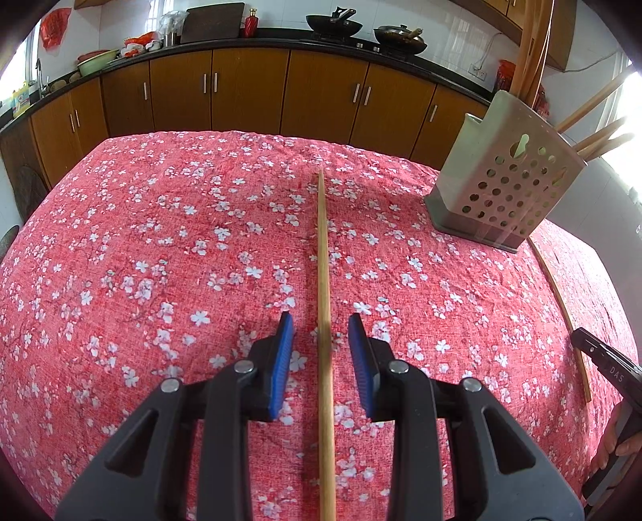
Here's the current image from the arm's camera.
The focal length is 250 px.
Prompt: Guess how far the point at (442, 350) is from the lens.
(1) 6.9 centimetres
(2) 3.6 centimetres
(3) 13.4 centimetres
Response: 3

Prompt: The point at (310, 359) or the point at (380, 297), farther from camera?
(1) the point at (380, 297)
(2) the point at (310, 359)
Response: 1

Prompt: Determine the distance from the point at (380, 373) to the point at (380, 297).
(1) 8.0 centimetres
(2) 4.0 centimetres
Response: 1

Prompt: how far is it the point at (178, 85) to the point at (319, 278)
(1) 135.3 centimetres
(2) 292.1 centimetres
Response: 1

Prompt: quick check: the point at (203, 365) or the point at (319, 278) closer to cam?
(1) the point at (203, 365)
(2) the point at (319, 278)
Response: 1

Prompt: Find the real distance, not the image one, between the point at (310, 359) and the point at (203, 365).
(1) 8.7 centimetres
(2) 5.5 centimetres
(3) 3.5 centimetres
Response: 2

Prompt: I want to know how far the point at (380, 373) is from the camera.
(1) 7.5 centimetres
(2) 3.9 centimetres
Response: 1

